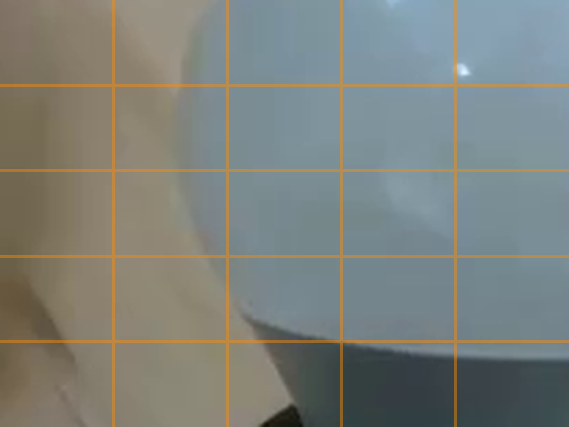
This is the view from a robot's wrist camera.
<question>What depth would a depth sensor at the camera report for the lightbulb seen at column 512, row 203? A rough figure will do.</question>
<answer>66 millimeters</answer>
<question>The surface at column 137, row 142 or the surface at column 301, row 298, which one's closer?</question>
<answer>the surface at column 301, row 298</answer>
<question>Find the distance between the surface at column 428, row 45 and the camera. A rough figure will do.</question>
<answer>67 millimeters</answer>
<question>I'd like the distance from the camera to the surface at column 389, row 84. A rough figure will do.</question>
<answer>68 millimeters</answer>
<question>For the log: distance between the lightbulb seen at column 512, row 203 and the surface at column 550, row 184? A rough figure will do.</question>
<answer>3 millimeters</answer>
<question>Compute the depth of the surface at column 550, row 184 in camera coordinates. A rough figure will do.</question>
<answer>65 millimeters</answer>
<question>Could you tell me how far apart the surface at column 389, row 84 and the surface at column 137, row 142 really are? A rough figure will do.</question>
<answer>158 millimeters</answer>
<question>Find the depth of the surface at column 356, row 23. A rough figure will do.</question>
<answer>70 millimeters</answer>
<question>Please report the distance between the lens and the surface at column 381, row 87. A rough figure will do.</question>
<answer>68 millimeters</answer>
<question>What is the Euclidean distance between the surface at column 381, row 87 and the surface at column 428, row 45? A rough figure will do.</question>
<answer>5 millimeters</answer>
